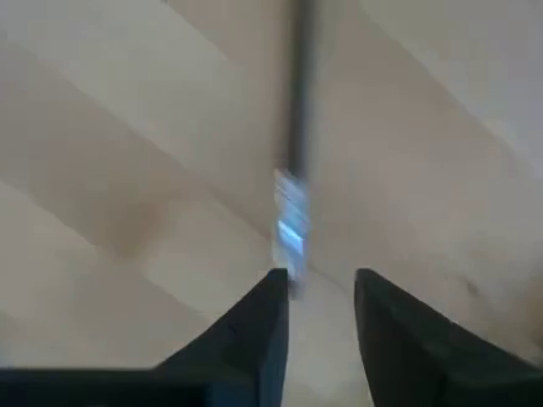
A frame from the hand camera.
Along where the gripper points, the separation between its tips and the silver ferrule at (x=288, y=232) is 86 millimetres.
